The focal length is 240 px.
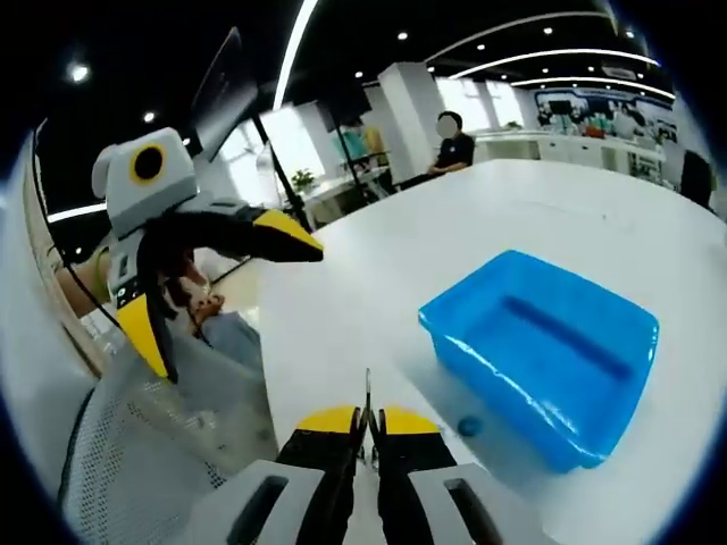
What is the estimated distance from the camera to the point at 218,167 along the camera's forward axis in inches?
124.85

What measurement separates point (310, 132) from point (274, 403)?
14.979 feet

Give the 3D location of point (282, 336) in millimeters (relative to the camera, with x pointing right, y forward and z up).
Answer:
(-117, 316, -63)

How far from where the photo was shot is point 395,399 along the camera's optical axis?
18.2cm

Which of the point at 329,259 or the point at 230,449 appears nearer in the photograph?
the point at 230,449

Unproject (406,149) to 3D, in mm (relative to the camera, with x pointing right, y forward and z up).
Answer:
(758, 4004, 2730)

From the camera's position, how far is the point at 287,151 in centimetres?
355.0

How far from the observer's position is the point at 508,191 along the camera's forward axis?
493 mm

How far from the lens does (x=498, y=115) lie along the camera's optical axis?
412.4cm

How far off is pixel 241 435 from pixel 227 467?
42 millimetres

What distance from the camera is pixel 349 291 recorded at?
353mm

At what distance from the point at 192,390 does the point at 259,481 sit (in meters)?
0.209

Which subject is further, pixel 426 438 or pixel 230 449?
pixel 230 449

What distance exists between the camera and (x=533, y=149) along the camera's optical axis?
7.736 feet

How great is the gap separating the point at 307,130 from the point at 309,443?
4654 mm

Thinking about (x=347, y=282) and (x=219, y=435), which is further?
(x=347, y=282)

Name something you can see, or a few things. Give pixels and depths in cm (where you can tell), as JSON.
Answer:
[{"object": "container", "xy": [540, 346], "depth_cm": 16.0}, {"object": "mesh chair", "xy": [160, 455]}]

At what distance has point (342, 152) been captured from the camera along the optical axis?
1702 mm
